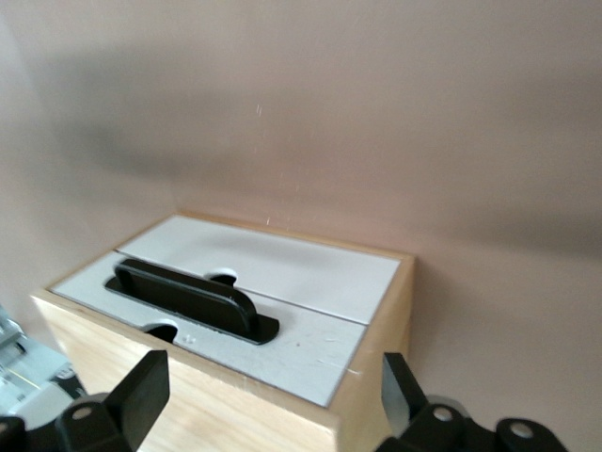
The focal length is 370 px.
the surface at 352,114 distance from lens: 331 mm.
which nearer the surface at 27,264 or the surface at 339,168: The surface at 339,168.
the surface at 256,352 vs the surface at 96,347 farther: The surface at 96,347.
measured depth of the surface at 65,60: 477 mm.
the surface at 96,153 depth (from camera): 543 mm.
